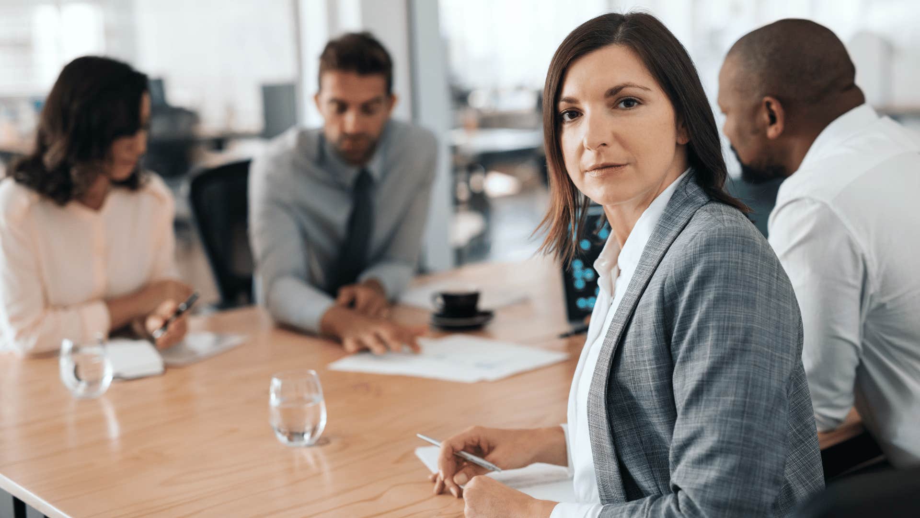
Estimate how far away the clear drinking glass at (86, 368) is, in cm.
176.4
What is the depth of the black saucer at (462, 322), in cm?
225.6
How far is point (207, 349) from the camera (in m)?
2.109
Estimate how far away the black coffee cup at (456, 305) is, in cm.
226.4
